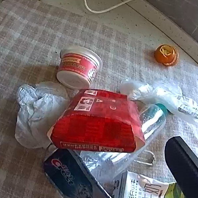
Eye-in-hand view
In this image, the depth of the pink plaid cloth @ (11, 55) is roughly 13.0 inches.
From the lens, the crumpled white tissue @ (34, 112) is about 10.4 inches away.
The small red-and-white cup @ (79, 67) sits 11.8 inches from the camera.
Relative to the camera, the red paper bag @ (97, 125) sits at a depth of 8.0 inches.
Of the spot at pixel (161, 121) and the spot at pixel (23, 184), the more distant from the viewpoint is the spot at pixel (161, 121).
Looking at the spot at pixel (136, 132) and the orange peel @ (166, 53), the camera sits closer to the spot at pixel (136, 132).
From the lens, the spot at pixel (125, 4) is about 23.7 inches away.
From where the picture was taken, the spot at pixel (62, 84) is about 13.2 inches away.
